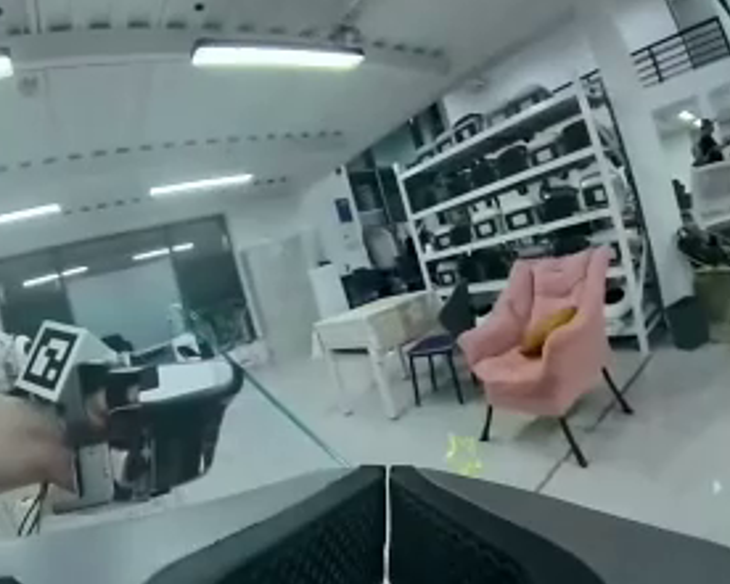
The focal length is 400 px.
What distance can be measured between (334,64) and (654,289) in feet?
9.38

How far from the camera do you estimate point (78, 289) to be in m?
4.43

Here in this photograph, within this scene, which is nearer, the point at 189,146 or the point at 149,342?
the point at 189,146

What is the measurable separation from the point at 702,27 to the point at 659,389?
782.4 cm

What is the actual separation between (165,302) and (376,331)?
134.46 inches

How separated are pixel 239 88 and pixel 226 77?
21.8 cm

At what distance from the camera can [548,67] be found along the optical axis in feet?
20.99

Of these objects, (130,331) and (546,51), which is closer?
(130,331)

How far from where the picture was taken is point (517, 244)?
307.6cm

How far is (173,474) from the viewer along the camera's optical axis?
32.3cm

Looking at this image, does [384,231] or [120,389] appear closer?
[120,389]

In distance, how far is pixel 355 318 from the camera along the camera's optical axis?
2.70 m

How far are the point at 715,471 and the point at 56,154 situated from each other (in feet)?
16.45

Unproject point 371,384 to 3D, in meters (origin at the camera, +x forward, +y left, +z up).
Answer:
(3.555, -0.053, -0.832)

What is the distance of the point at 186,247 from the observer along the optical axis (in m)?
4.93

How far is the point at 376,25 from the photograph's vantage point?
2.69 m

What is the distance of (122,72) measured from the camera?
241.0cm

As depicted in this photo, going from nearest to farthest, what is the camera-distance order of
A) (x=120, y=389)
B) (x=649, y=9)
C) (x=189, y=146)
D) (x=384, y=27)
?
(x=120, y=389), (x=384, y=27), (x=189, y=146), (x=649, y=9)

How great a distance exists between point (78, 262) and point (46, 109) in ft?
8.20

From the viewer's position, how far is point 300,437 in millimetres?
2833

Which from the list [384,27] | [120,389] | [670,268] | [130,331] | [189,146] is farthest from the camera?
[130,331]

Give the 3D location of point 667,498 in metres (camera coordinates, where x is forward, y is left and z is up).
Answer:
(1.104, -1.043, -0.747)

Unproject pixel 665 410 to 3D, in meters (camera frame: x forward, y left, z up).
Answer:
(1.600, -1.433, -0.599)
